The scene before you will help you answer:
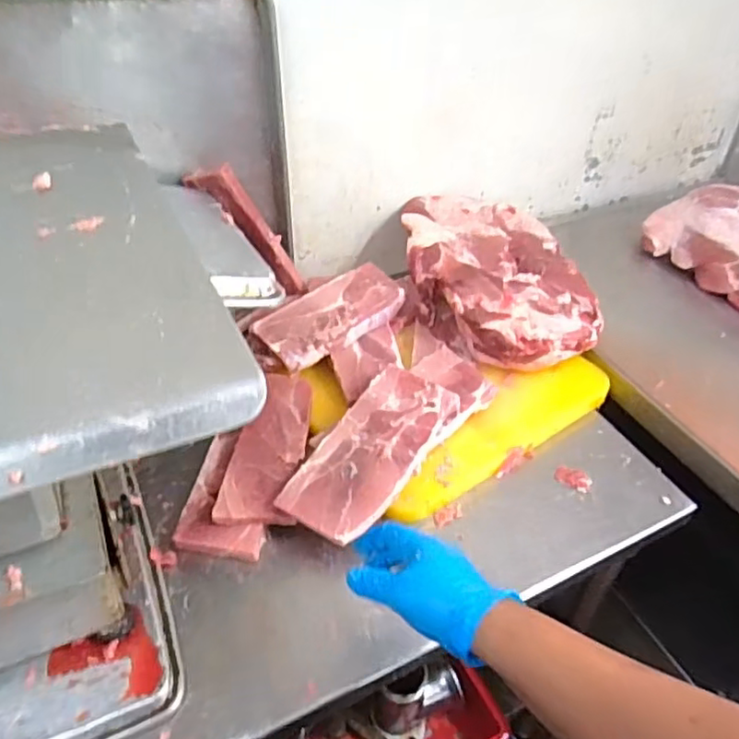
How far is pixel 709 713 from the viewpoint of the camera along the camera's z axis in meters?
0.372

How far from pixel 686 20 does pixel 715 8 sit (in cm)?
7.3

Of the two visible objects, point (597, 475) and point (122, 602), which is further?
point (597, 475)

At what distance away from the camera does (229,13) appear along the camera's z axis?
29.88 inches

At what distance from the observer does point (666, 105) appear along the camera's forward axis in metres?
1.144

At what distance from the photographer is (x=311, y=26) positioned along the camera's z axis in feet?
2.646

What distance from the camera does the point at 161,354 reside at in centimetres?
35.7

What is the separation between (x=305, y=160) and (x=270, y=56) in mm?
156

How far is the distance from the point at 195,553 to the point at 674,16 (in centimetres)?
108.2

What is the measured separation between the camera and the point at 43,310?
1.262ft

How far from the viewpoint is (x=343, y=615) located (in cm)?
63.0

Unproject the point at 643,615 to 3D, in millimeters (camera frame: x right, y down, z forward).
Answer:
(555, 497, 1263)

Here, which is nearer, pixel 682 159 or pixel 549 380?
pixel 549 380

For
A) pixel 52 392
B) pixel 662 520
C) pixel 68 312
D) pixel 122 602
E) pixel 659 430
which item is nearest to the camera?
pixel 52 392

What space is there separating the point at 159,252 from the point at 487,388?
0.474m

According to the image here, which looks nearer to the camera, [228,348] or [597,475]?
[228,348]

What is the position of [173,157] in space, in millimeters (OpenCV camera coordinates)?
(-251, -273, 836)

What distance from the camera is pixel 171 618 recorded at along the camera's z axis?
0.627m

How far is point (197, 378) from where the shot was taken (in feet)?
1.129

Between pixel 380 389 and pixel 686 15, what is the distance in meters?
0.824

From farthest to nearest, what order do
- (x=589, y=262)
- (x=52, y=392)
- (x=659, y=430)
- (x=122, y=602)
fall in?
(x=589, y=262) > (x=659, y=430) > (x=122, y=602) > (x=52, y=392)

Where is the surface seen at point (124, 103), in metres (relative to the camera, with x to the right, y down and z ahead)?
(-0.289, -0.315, 0.774)

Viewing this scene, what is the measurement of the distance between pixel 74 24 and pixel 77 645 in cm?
63.1
